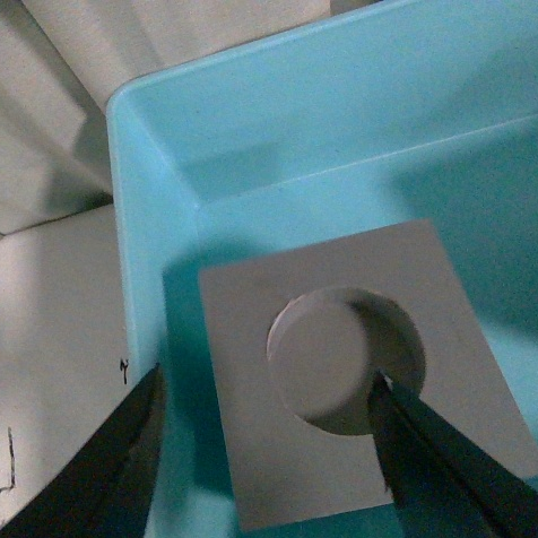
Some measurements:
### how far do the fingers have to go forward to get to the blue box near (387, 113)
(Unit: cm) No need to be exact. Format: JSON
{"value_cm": 17}

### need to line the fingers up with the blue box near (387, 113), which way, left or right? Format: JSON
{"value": "right"}

